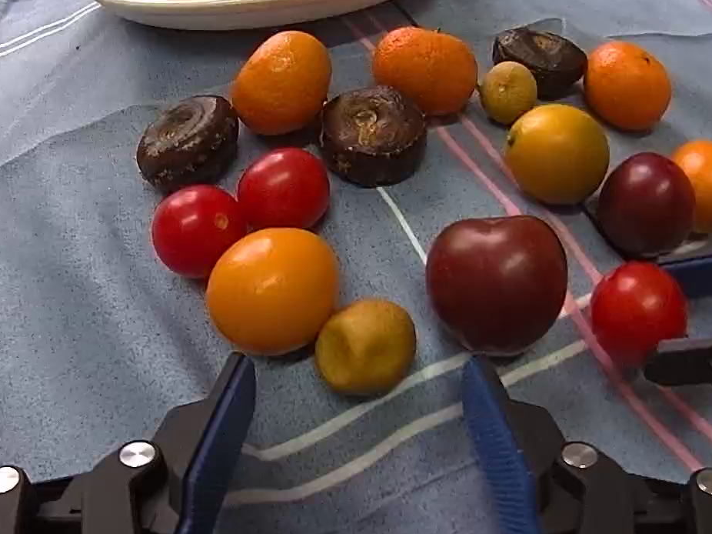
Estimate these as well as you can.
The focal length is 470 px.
Suppose each object is pasted where the other one was. Is the orange-yellow fruit at <434, 68> now to the right or left of the orange fruit at <271, 291>?
A: right B: left
-> B
Judging sizes from this photo as if everything were the same distance away, would you overestimate or underestimate the size of the orange-yellow fruit at <434, 68> relative to the orange fruit at <271, 291>?
A: overestimate B: underestimate
-> B
If the image were displayed upside down on a monitor, which of the orange-yellow fruit at <434, 68> or the orange fruit at <271, 291> would a viewer see further down the screen?
A: the orange fruit B: the orange-yellow fruit
-> B
Using only one horizontal arrow key, which one, left or right, walks a crosshair from the red tomato at <199, 221> onto the orange-yellow fruit at <434, 68>?
A: left B: right
-> B
For the quickest grab of the red tomato at <199, 221>, should the gripper parked at the left or right edge of the picture be used?
A: left B: right
-> A
